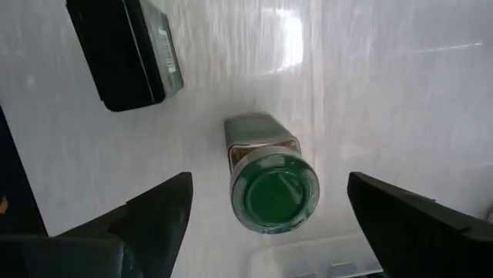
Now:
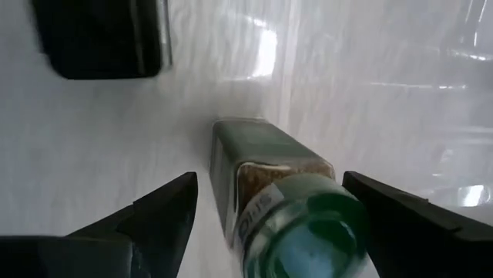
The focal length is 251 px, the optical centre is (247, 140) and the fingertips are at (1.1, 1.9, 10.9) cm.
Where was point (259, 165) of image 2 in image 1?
[242, 146]
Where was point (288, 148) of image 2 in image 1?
[266, 132]
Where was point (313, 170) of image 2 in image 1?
[279, 144]
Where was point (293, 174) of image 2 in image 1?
[261, 147]
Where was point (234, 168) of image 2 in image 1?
[228, 150]
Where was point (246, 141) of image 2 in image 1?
[237, 131]
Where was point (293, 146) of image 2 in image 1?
[271, 129]
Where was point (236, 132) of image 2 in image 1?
[232, 125]
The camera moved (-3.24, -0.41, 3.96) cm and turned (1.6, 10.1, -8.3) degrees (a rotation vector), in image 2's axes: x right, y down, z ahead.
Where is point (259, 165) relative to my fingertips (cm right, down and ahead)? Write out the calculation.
In image 1: (242, 146)
Lens distortion: small
Corrected for the turn = (242, 146) rotated by (-1.6, -10.1, 8.3) degrees = (196, 149)
Disparity in x = 196 - 259 = -63 px
Pixels from centre = 196 - 247 = -51 px
Depth = (focal length · move right - pixels from centre · move ahead) / disparity = (251 · (-3.24) - (-51) · 3.96) / (-63) = (-813.24 - (-201.96)) / (-63) = -611.28 / (-63) = 9.7 cm
Right of the camera = (x - centre x) · depth / focal length = (259 - 247) · 9.7 / 251 = 0.5 cm
Down from the camera = (y - centre y) · depth / focal length = (165 - 140) · 9.7 / 251 = 1.0 cm
Offset = (right, down, depth) - fingertips = (0.5, 1.0, 9.7) - (1.1, 1.9, 10.9) = (-0.6, -0.9, -1.2) cm
If I closed now, would that point be between the fingertips? maybe
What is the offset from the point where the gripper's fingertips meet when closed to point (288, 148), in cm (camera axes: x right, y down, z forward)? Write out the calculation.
In image 1: (266, 132)
Lens distortion: small
Corrected for the turn = (266, 132) rotated by (-1.6, -10.1, 8.3) degrees = (222, 139)
Disparity in x = 222 - 288 = -66 px
Pixels from centre = 222 - 247 = -25 px
Depth = (focal length · move right - pixels from centre · move ahead) / disparity = (251 · (-3.24) - (-25) · 3.96) / (-66) = (-813.24 - (-99)) / (-66) = -714.24 / (-66) = 10.8 cm
Right of the camera = (x - centre x) · depth / focal length = (288 - 247) · 10.8 / 251 = 1.8 cm
Down from the camera = (y - centre y) · depth / focal length = (148 - 140) · 10.8 / 251 = 0.3 cm
Offset = (right, down, depth) - fingertips = (1.8, 0.3, 10.8) - (1.1, 1.9, 10.9) = (0.7, -1.6, -0.1) cm
If I closed now, would that point be between the fingertips? maybe
